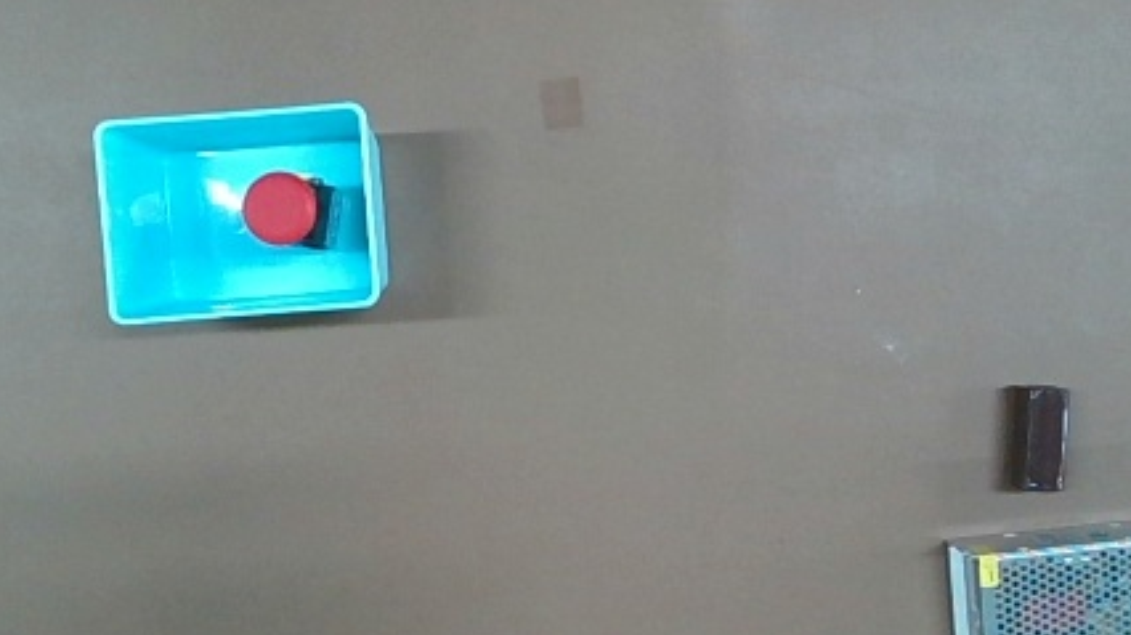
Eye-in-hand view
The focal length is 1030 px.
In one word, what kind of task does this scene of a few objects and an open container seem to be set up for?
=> Sorting
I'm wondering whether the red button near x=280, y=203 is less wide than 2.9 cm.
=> No
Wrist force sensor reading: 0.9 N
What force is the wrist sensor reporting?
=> The wrist sensor is reporting a force of 0.9 N.
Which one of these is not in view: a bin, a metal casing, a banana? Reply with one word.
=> Banana
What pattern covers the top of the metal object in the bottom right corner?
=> a grid of small holes
